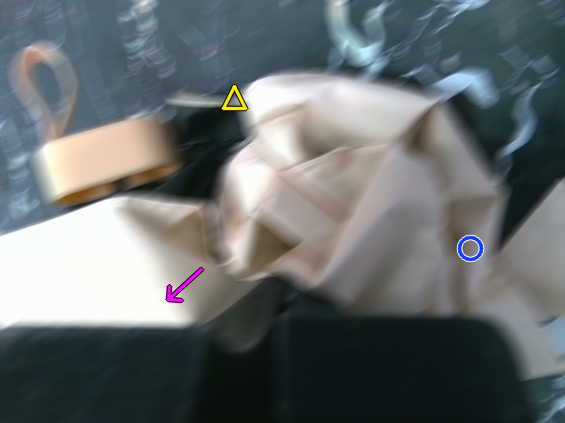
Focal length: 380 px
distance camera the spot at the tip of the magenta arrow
11.8 cm
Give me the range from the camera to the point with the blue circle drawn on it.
9.0 cm
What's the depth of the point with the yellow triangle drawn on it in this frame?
14.9 cm
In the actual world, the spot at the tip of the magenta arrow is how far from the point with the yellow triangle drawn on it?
7.9 cm
